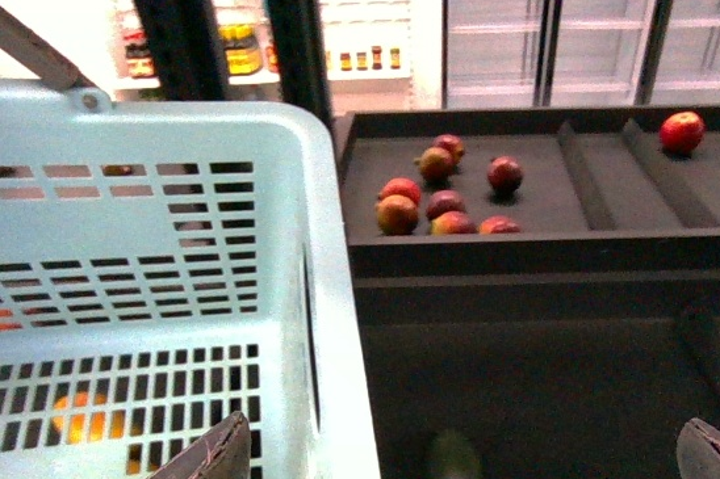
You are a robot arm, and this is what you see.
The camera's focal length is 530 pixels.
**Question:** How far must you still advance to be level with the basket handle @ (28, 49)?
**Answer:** approx. 20.1 cm

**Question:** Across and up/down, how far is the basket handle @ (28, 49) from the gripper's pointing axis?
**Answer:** left: 19.5 cm, up: 5.7 cm

